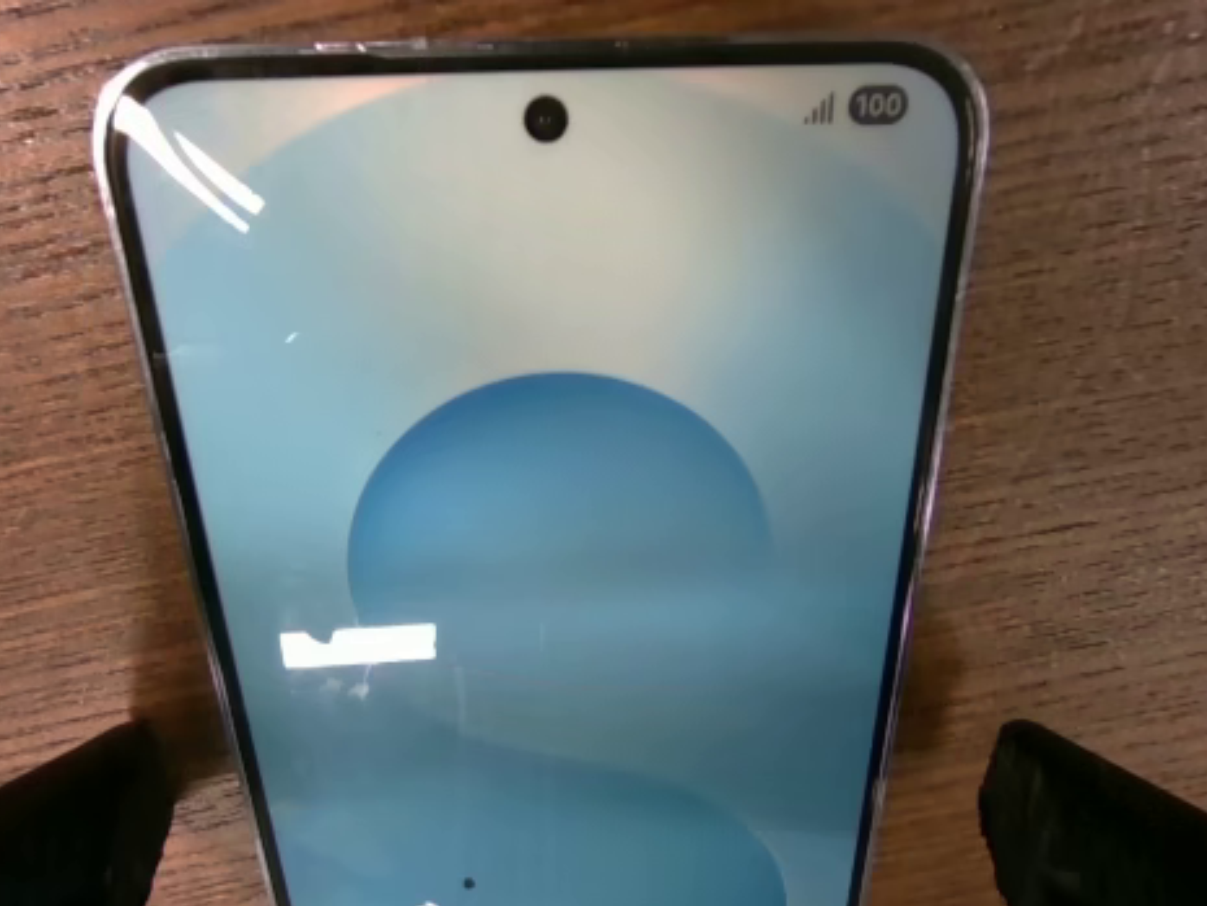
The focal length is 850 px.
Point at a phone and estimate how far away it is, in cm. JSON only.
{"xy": [543, 276], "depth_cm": 7.5}
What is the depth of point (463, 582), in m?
0.086
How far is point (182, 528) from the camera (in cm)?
8.4
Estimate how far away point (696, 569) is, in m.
0.088
